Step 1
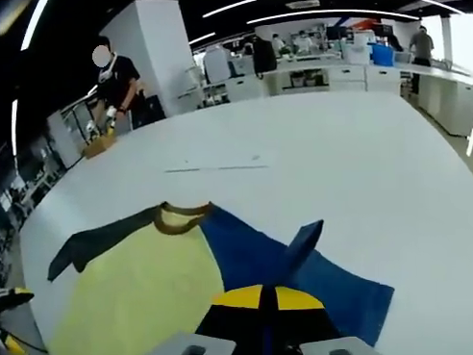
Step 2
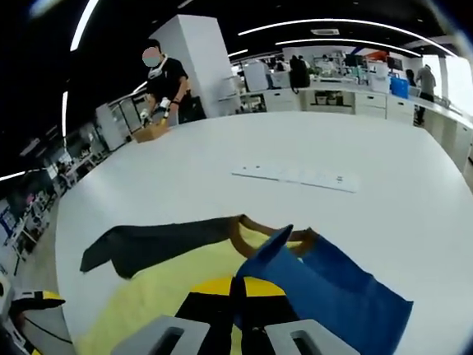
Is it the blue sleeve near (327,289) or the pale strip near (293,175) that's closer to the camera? blue sleeve
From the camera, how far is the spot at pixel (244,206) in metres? 0.329
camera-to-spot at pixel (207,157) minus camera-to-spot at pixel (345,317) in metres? 0.467
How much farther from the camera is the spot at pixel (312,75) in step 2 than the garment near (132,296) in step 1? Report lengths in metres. 3.825
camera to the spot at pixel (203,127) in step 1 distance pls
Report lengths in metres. 0.768
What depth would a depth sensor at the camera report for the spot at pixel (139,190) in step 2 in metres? 0.515
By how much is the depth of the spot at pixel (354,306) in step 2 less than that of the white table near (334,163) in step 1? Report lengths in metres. 0.238
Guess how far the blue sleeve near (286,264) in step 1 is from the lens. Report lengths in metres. 0.114
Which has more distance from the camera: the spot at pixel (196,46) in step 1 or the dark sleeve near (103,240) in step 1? spot at pixel (196,46) in step 1
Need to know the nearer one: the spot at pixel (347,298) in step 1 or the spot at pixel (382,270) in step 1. spot at pixel (347,298) in step 1
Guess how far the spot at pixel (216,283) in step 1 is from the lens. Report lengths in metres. 0.206
